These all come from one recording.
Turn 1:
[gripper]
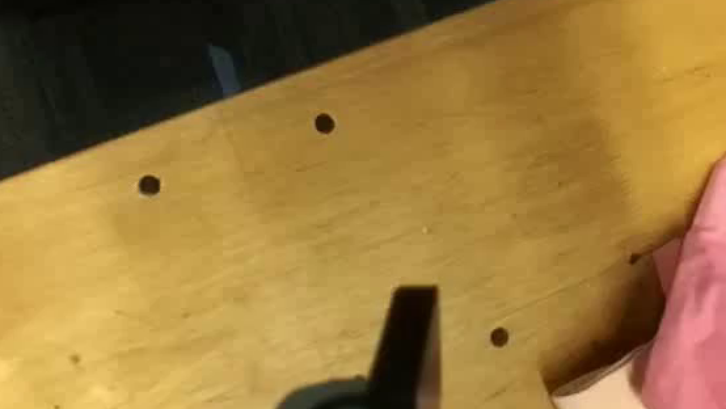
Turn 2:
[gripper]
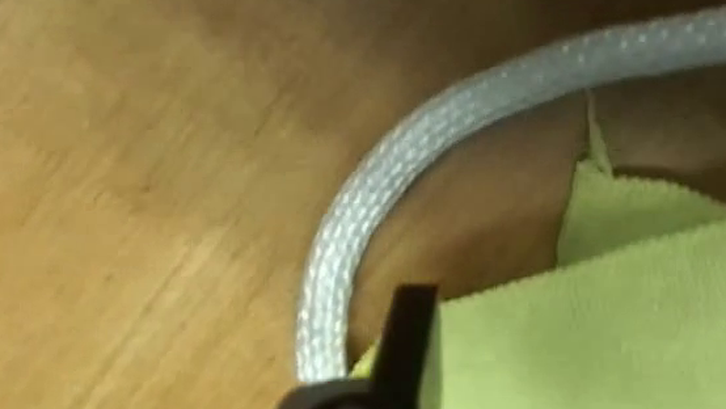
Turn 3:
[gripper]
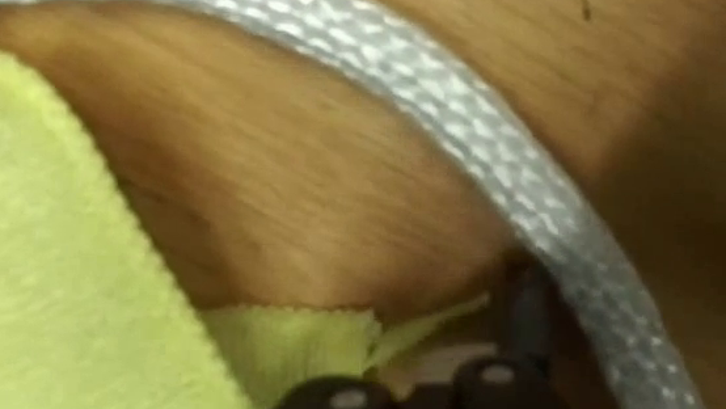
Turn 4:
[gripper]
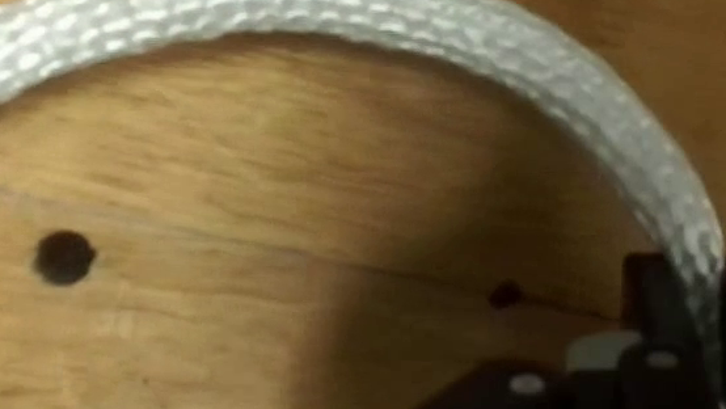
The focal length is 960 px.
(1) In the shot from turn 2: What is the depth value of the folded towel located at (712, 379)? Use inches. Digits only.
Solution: 9.2
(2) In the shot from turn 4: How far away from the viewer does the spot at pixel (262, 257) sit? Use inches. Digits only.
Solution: 7.0
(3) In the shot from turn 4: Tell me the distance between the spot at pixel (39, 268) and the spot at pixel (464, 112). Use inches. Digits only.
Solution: 3.1
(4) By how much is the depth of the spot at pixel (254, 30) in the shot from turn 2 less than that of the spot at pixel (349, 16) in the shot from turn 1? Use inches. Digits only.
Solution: 43.1
